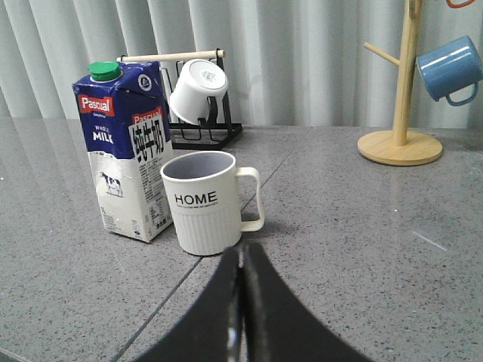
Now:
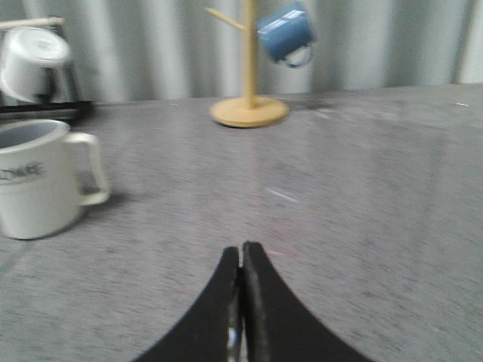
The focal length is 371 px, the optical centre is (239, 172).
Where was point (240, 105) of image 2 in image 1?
[389, 141]
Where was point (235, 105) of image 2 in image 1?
[384, 139]
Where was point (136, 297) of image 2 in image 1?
hidden
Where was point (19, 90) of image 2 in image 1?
[186, 114]
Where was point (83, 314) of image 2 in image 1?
hidden
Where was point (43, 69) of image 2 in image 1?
[207, 97]
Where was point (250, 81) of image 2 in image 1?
[403, 117]
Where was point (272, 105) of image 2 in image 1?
[424, 142]
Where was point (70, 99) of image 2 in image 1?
[223, 122]
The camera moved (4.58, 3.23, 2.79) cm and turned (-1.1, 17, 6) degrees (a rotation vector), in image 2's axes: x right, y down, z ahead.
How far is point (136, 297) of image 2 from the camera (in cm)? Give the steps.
Same point in image 1: hidden, so can't triangulate
Estimated depth ≈ 28.6 cm
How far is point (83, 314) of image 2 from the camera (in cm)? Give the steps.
Same point in image 1: hidden, so can't triangulate
Estimated depth ≈ 27.5 cm
